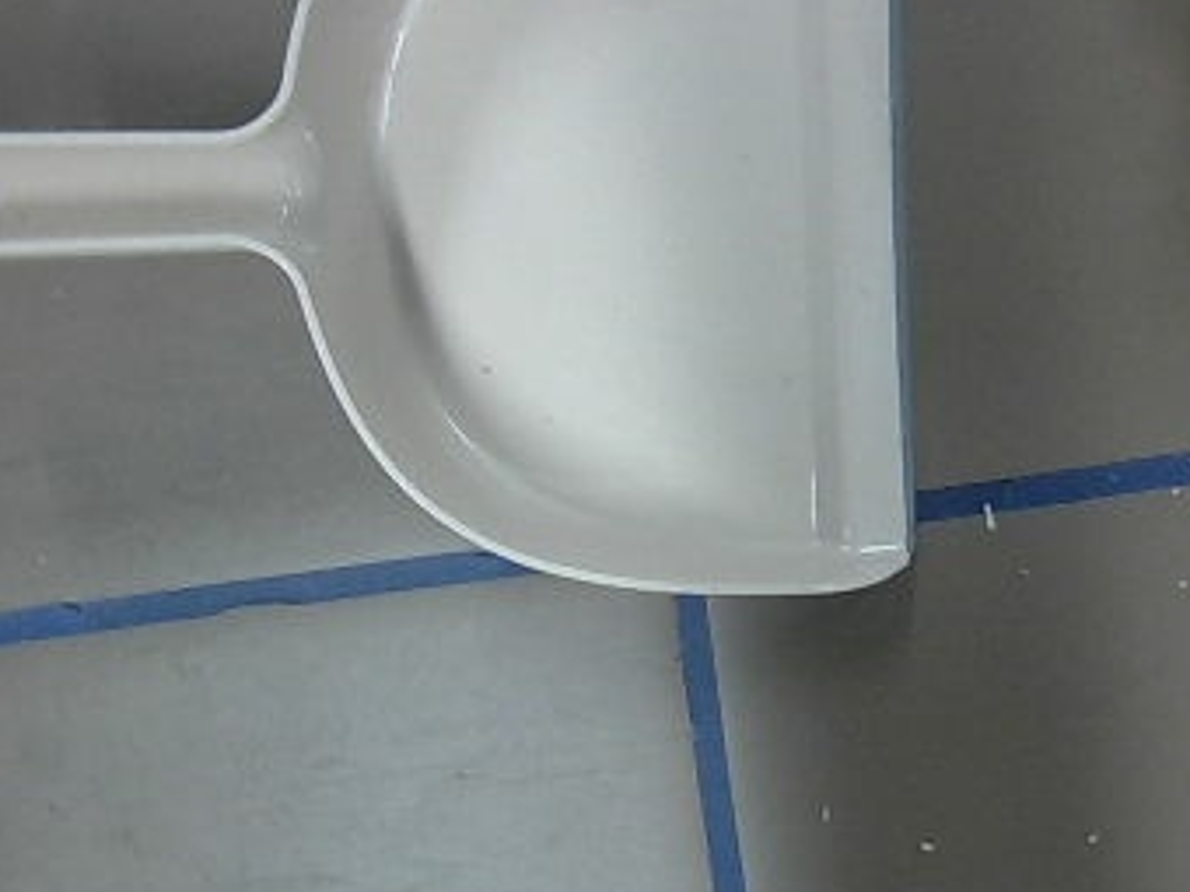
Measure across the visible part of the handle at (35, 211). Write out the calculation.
Physical size: about 3.1 cm
Edges: (34, 135), (36, 257)
Apparent size = sqrt((36 - 34)^2 + (257 - 135)^2) = 122 px
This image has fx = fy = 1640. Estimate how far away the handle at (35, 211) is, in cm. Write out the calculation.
Depth = focal length * physical size / apparent size = 1640 * 3.1 / 122 = 41.7 cm
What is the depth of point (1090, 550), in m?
0.493
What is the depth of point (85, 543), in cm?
50.8
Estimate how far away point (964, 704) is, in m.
0.501
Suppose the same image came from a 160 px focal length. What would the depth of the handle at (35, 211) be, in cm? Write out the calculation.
Depth = focal length * physical size / apparent size = 160 * 3.1 / 122 = 4.1 cm
